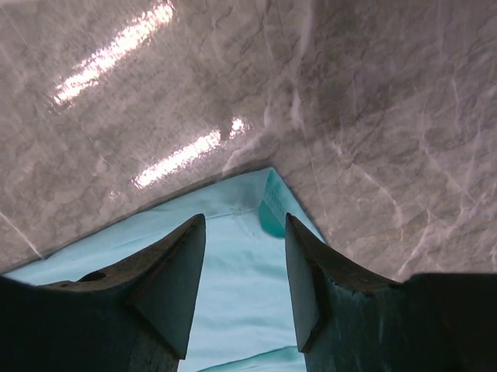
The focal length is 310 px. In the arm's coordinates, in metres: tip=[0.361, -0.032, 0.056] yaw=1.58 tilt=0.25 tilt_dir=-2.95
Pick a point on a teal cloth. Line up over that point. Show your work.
Teal cloth: pixel (242, 327)
Where the gripper would land: (250, 171)
Offset right in the image ≈ -0.010 m
Offset up in the image ≈ -0.184 m
Image right, in the arm's axes = (cos(yaw), sin(yaw)) = (cos(1.58), sin(1.58)) = (-0.009, 1.000)
Image up, in the arm's axes = (-sin(yaw), cos(yaw)) = (-1.000, -0.009)
Move = offset right × image right + offset up × image up = -0.010 × (-0.009, 1.000) + (-0.184) × (-1.000, -0.009) = (0.184, -0.008) m
New position = tip + move = (0.361, -0.032) + (0.184, -0.008) = (0.545, -0.040) m
Length of the move = √(0.184² + (-0.008)²) = 0.184 m
Lined up already (within 0.02 m)? 0.184 ≥ 0.02, so no
